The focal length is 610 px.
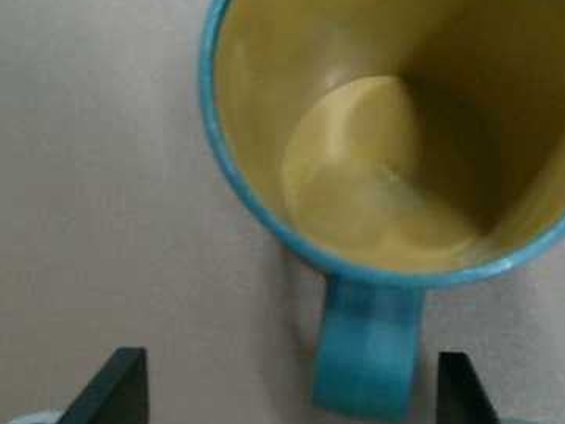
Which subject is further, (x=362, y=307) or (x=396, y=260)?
(x=396, y=260)

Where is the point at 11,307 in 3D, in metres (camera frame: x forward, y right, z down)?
(0.207, -0.088, 0.031)

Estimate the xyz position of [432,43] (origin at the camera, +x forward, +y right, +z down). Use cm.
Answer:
(17.9, 4.6, -5.2)

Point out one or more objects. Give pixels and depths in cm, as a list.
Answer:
- cup (418, 80): 20.4 cm

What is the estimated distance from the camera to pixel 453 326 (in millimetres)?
191

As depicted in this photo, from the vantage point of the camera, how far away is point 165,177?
210 millimetres

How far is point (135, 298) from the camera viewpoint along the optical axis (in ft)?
0.668

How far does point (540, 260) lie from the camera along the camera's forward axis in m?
0.191

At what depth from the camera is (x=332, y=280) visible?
0.379 feet

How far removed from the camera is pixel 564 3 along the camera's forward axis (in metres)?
0.120

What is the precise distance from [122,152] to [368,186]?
85mm

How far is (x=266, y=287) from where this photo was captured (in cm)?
20.0

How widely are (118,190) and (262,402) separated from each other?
0.085 m

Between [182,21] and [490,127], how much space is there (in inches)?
4.59

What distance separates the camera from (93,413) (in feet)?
0.422

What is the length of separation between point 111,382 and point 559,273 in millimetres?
137

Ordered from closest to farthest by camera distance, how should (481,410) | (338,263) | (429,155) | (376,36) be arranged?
1. (338,263)
2. (481,410)
3. (376,36)
4. (429,155)

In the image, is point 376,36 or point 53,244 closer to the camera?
point 376,36
